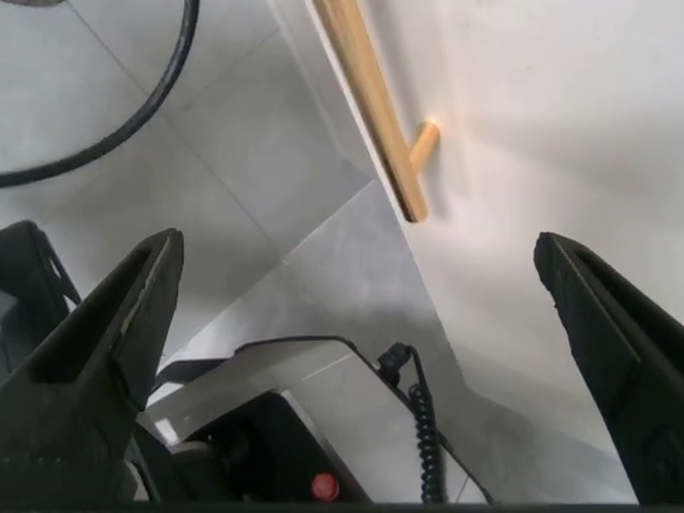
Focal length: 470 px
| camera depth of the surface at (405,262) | 833 millimetres |
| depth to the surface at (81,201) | 685 millimetres |
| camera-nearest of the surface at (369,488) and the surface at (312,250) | The surface at (369,488) |
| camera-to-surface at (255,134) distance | 766 millimetres |
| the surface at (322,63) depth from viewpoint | 722 millimetres |
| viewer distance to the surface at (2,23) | 502 millimetres |
